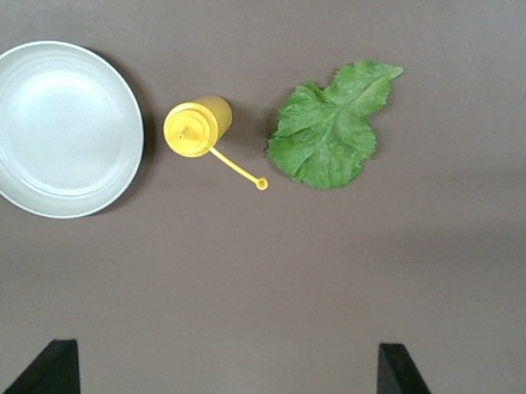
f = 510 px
Query: If a pointer landed on the yellow bottle seen at (194, 124) when it was meant for the leaf, which direction would correct it, left or right?
Result: Right
Query: If the leaf and the yellow bottle seen at (194, 124) swapped places, which one would move rightward in the picture, the yellow bottle seen at (194, 124) or the leaf?
Result: The yellow bottle
